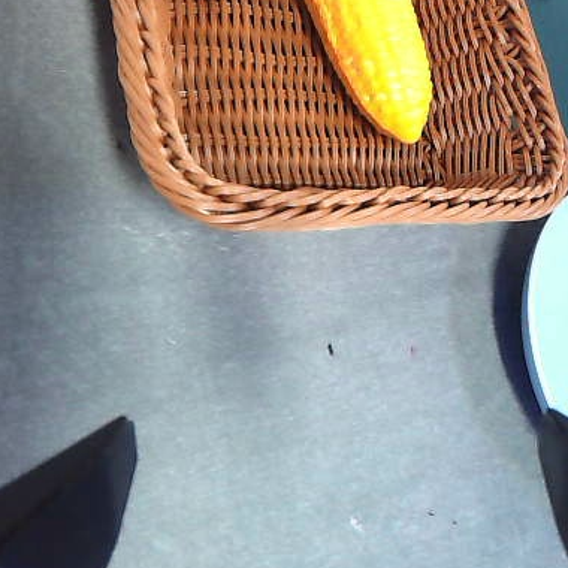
I need the distance between the fingertips and the basket @ [301, 133]. Use centimetres. Answer in a sentence. -> Distance from the claw tips to the basket @ [301, 133] is estimated at 22.0 centimeters.
I need the distance between the fingertips and the corn @ [359, 6]. Use centimetres. Answer in a sentence. -> Distance from the claw tips to the corn @ [359, 6] is estimated at 23.5 centimeters.
